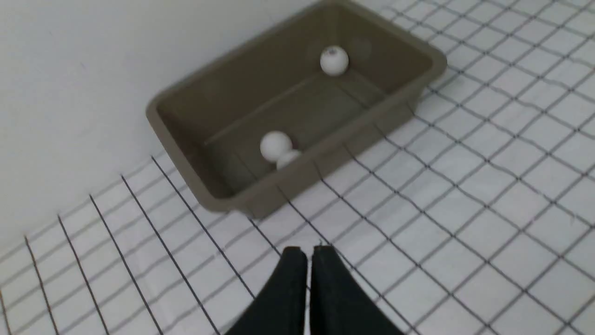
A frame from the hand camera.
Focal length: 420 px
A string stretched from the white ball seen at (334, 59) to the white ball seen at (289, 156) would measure seventeen centimetres.
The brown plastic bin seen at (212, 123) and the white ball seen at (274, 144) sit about ten centimetres from each other.
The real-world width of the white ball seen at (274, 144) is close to four centimetres.
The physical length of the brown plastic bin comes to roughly thirty-two centimetres.
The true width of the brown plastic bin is twenty centimetres.
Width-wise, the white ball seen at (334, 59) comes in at four centimetres.
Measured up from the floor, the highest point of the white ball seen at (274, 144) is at four centimetres.
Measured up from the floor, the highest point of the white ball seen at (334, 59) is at five centimetres.
